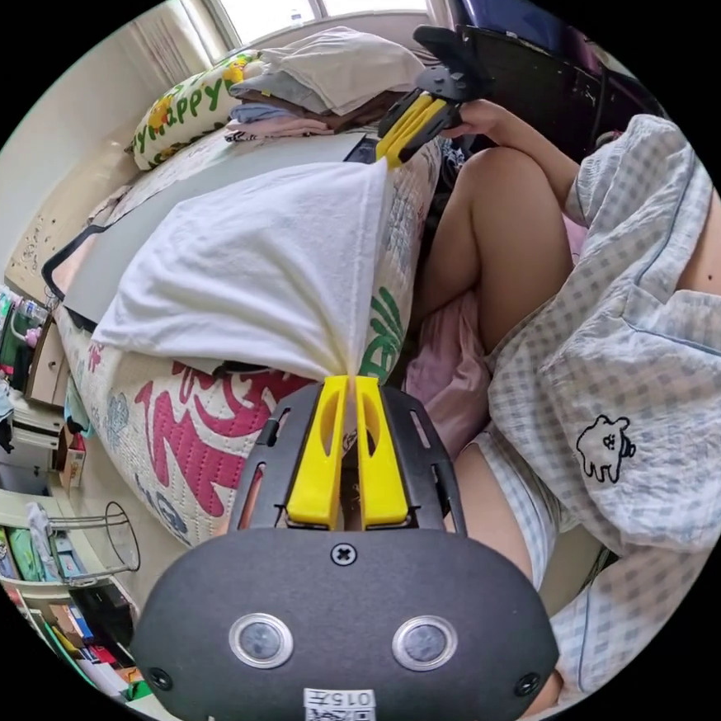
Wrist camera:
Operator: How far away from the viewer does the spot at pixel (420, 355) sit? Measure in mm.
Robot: 548 millimetres
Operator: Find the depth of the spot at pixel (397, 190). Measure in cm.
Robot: 32.5 centimetres
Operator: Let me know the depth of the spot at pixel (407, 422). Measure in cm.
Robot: 9.0 centimetres
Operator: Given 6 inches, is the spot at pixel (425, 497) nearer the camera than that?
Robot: yes
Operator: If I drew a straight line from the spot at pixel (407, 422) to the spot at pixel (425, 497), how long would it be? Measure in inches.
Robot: 1.3 inches
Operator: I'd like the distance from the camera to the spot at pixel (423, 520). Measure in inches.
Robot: 2.2 inches
